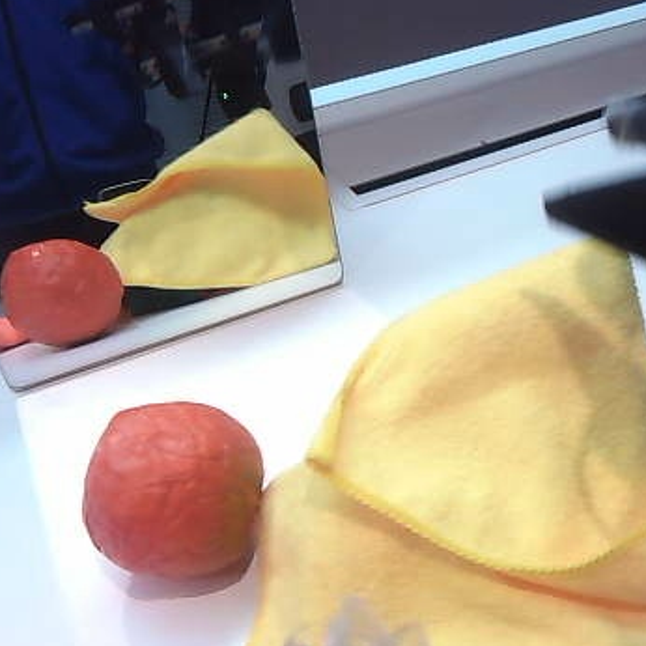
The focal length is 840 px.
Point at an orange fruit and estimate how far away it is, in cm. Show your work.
Position in the image: (174, 478)
Edges: (159, 576), (186, 403)
Size in pixels = √((186 − 159)² + (576 − 403)²) = 175 px
True size ≈ 6.8 cm
Depth = focal length × true size / size in pixels = 840 × 6.8 / 175 = 32.6 cm
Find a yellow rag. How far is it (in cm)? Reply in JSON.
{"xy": [497, 488], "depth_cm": 31.2}
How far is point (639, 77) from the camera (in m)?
0.734
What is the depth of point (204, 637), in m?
0.340
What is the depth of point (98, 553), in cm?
36.9
